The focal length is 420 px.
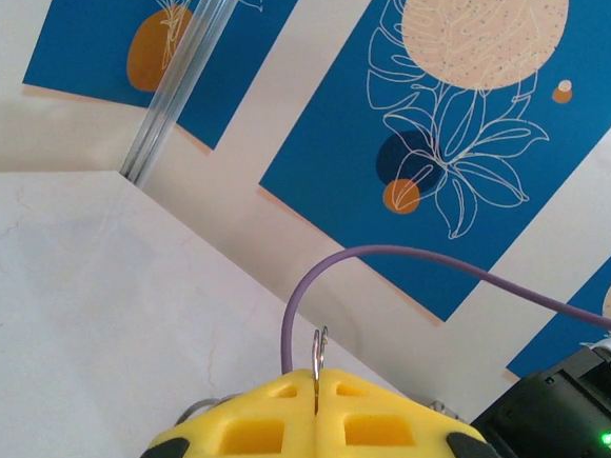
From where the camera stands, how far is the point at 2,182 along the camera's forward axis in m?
0.560

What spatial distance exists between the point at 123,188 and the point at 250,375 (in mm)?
426

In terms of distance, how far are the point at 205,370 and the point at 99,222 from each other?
11.32 inches

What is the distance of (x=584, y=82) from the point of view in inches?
23.95

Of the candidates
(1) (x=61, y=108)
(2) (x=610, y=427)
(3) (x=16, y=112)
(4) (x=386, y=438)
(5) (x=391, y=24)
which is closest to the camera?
(4) (x=386, y=438)

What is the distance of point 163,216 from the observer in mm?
742

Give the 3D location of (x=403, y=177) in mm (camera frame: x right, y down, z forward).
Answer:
(167, -87, 702)

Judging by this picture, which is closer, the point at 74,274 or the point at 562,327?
the point at 74,274

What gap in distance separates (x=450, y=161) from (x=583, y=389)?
1.666 feet

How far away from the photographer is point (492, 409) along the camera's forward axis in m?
0.237

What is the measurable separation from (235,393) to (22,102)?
1.570 feet

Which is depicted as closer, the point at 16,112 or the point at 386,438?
the point at 386,438

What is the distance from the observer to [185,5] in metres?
0.706

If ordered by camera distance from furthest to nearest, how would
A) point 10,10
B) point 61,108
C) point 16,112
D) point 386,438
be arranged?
point 61,108 > point 16,112 > point 10,10 > point 386,438

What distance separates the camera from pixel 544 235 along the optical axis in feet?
2.131

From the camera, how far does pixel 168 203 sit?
33.20 inches

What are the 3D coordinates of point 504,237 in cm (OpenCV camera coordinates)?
(32.4, 1.4, 66.8)

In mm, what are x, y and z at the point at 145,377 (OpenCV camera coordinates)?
(-164, 153, 422)

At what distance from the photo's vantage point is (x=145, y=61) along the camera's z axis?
0.706 meters

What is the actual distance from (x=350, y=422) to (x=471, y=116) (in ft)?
2.224

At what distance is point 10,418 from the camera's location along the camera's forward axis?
0.317m

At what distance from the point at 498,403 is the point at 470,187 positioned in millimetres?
496

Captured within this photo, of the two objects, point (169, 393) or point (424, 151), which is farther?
point (424, 151)
